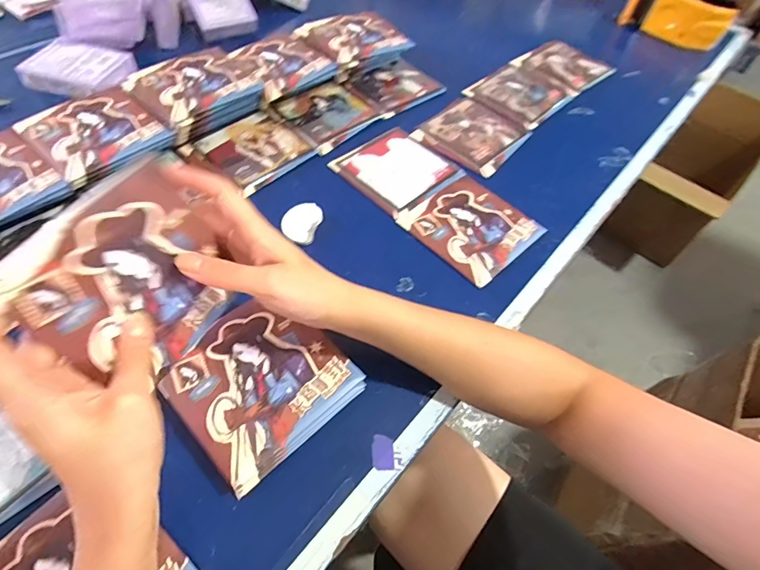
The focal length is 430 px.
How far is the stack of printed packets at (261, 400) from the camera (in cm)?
34.5
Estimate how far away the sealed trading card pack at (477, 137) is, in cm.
56.8
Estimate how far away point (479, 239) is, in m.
0.468
